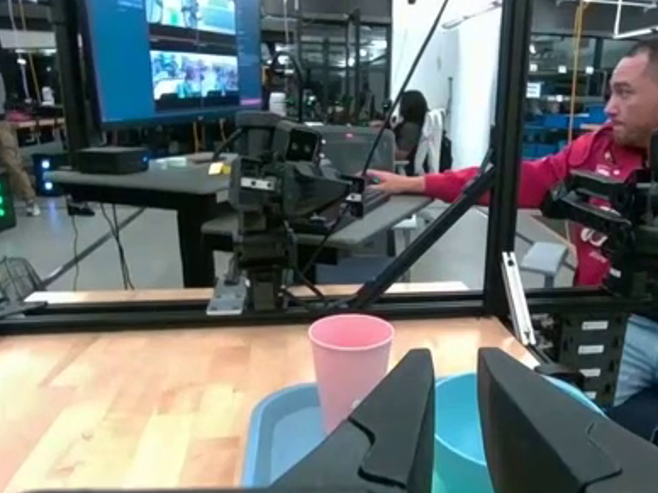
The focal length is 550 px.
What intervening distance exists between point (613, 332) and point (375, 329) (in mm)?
533

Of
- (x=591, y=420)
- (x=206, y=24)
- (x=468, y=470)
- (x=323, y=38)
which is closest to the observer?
(x=591, y=420)

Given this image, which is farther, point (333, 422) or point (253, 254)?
point (253, 254)

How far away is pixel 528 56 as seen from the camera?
748mm

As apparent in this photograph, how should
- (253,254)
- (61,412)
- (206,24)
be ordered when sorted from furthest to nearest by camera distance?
(206,24)
(253,254)
(61,412)

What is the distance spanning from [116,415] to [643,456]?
627 mm

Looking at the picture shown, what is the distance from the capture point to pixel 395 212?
52.89 inches

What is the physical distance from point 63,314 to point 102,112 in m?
0.557

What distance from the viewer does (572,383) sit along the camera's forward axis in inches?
25.39

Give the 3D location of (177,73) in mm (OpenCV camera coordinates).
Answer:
(-376, -436, 1465)

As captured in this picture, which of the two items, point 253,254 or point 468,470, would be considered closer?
point 468,470

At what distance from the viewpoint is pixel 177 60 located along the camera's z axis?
145.9cm

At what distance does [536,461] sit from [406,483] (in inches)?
0.83

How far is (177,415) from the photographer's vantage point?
60.3 cm

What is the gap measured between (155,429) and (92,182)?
0.898 m

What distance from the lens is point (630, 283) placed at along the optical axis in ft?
2.826

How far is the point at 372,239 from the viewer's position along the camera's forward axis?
113.8 centimetres

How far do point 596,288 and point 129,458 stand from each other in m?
0.767

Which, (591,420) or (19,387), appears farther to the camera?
(19,387)

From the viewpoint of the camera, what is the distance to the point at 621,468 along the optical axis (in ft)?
0.184

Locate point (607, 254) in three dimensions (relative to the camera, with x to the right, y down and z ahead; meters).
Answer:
(0.484, 0.014, 0.898)

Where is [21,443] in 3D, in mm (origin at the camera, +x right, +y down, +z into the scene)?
(-297, 193, 565)

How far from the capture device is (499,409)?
84mm
